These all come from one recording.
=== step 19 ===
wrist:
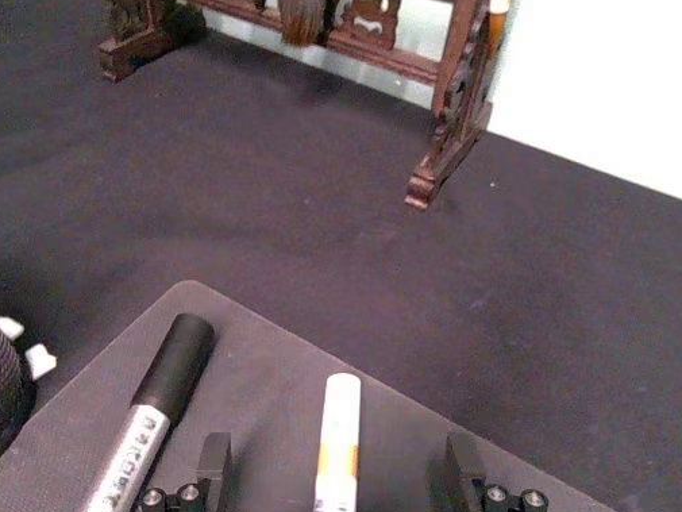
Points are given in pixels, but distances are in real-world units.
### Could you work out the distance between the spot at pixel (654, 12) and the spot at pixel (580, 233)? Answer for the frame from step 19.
roughly 11.5 centimeters

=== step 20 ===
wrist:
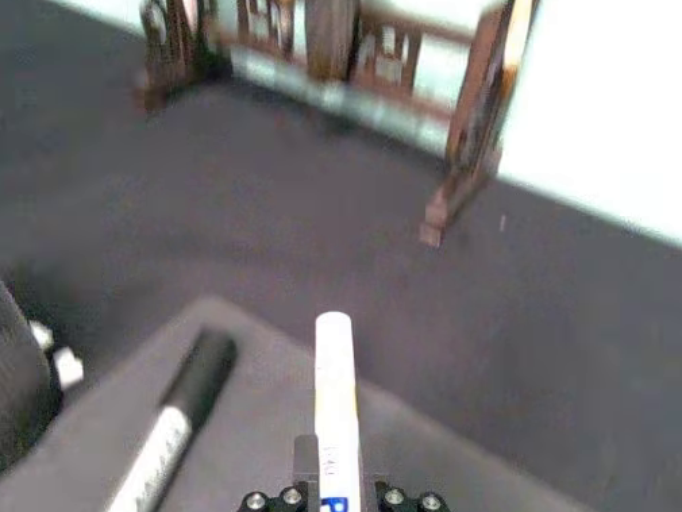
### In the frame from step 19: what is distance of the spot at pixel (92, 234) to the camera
roughly 28.4 centimeters

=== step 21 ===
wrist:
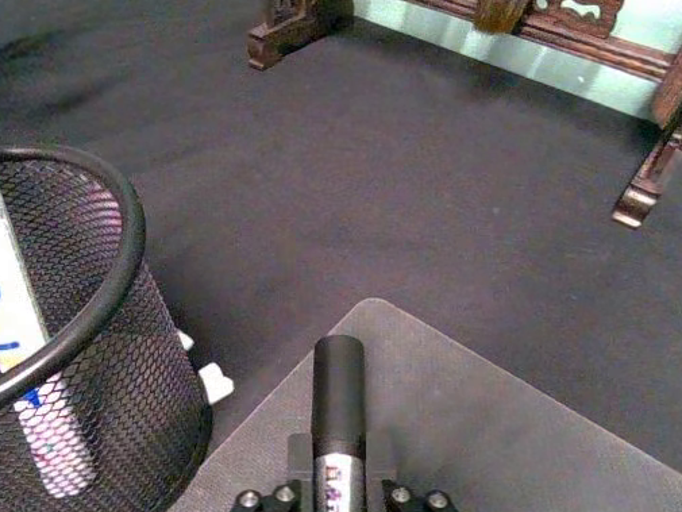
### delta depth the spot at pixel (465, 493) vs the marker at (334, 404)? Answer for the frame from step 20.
roughly 4.8 centimeters

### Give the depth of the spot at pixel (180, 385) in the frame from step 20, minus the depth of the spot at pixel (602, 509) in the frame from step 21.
4.2 centimeters

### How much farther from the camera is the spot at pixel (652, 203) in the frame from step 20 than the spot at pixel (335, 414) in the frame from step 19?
12.9 centimeters

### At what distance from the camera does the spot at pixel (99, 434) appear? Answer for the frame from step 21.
roughly 12.9 centimeters

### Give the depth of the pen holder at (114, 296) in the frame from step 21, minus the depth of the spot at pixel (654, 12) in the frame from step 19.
-17.1 centimeters

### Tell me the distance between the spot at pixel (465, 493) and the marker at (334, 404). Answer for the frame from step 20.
roughly 8.6 centimeters

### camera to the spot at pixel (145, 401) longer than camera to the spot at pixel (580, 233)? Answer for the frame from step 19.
no

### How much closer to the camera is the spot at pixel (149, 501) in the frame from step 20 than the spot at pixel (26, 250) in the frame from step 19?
8.8 centimeters

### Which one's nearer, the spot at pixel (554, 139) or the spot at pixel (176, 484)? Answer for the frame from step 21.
the spot at pixel (176, 484)

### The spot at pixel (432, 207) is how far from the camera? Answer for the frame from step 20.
roughly 32.1 centimeters

